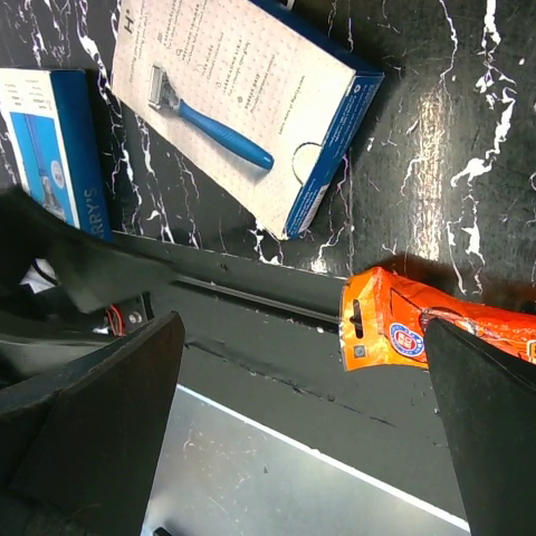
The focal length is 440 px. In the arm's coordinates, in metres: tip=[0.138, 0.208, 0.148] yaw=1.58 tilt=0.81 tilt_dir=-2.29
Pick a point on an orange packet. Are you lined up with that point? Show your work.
Orange packet: at (388, 309)
Going straight down, the gripper lands at: (449, 239)
Offset right in the picture ~ -0.025 m
Offset up in the picture ~ -0.044 m
Picture right, in the arm's axes = (cos(yaw), sin(yaw)) = (cos(1.58), sin(1.58)) = (-0.009, 1.000)
Picture up, in the arm's axes = (-sin(yaw), cos(yaw)) = (-1.000, -0.009)
Move = offset right * picture right + offset up * picture up = -0.025 * (-0.009, 1.000) + (-0.044) * (-1.000, -0.009) = (0.044, -0.025) m
New position = tip + move = (0.138, 0.208) + (0.044, -0.025) = (0.182, 0.183) m
Length of the move = sqrt(0.044**2 + (-0.025)**2) = 0.051 m
Lined up (within 0.02 m)? 0.051 >= 0.02, so no
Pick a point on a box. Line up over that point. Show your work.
Box: at (249, 67)
Going straight down, the gripper lands at: (449, 239)
Offset right in the picture ~ -0.111 m
Offset up in the picture ~ 0.092 m
Picture right, in the arm's axes = (cos(yaw), sin(yaw)) = (cos(1.58), sin(1.58)) = (-0.009, 1.000)
Picture up, in the arm's axes = (-sin(yaw), cos(yaw)) = (-1.000, -0.009)
Move = offset right * picture right + offset up * picture up = -0.111 * (-0.009, 1.000) + 0.092 * (-1.000, -0.009) = (-0.091, -0.112) m
New position = tip + move = (0.138, 0.208) + (-0.091, -0.112) = (0.047, 0.096) m
Length of the move = sqrt((-0.091)**2 + (-0.112)**2) = 0.144 m
Lined up before the move (within 0.02 m)? 0.144 >= 0.02, so no
